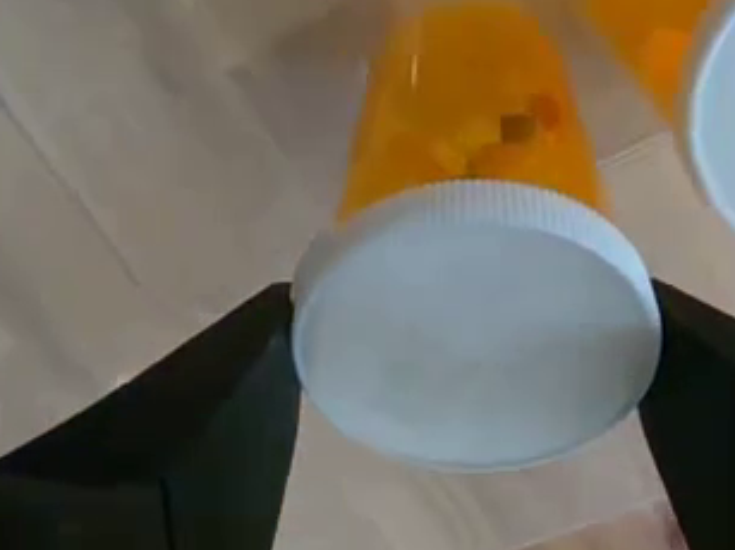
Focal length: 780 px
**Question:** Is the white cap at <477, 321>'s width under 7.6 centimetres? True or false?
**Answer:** True.

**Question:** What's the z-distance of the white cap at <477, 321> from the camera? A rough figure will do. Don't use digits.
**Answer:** Nine centimetres.

